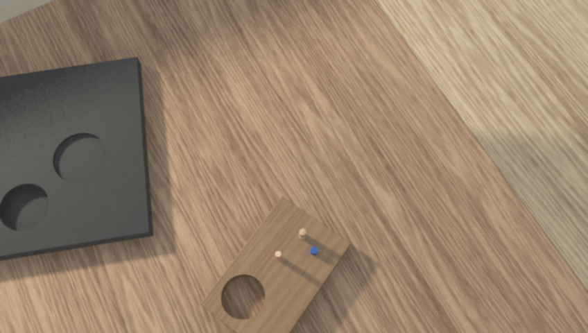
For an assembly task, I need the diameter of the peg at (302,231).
About 0.6 centimeters.
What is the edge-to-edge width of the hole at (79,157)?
About 5.0 centimeters.
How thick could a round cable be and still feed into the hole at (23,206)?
About 4.5 centimeters.
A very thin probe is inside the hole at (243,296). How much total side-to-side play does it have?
About 3.8 centimeters.
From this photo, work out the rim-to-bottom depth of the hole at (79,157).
About 0.4 centimeters.
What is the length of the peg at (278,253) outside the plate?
About 1.7 centimeters.
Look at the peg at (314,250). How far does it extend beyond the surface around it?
About 0.7 centimeters.
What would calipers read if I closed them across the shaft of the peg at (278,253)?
About 0.5 centimeters.
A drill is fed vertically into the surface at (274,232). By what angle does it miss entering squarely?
About 0°.
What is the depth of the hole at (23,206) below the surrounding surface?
About 0.9 centimeters.
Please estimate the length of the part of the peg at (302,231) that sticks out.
About 1.6 centimeters.
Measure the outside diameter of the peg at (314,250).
About 0.7 centimeters.
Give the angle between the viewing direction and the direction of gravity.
About 21°.
